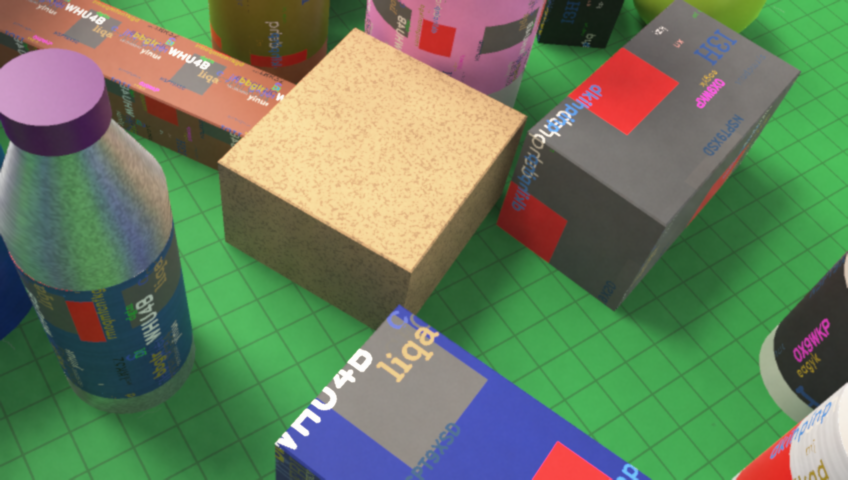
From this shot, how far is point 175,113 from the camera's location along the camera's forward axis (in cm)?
41.9

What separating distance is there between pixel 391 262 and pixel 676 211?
12.4cm

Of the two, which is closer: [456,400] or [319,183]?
[456,400]

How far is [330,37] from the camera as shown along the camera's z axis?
20.02 inches

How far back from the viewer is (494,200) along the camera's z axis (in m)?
0.45

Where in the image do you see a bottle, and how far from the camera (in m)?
(92, 235), 0.268 m

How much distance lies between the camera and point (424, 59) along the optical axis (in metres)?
0.42

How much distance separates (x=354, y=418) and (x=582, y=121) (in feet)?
0.57

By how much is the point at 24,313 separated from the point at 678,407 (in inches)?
11.61

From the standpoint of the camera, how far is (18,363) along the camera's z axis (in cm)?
37.0

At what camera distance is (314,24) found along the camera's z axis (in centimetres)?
45.9

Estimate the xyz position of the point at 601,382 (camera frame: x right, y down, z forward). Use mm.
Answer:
(82, 66, 401)

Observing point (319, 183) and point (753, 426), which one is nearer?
point (319, 183)

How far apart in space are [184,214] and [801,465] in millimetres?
290

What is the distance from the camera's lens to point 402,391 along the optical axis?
313 millimetres

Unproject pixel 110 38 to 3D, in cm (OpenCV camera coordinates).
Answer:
(-15.7, -10.1, 43.5)

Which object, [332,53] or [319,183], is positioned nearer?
[319,183]

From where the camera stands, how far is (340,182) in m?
0.37
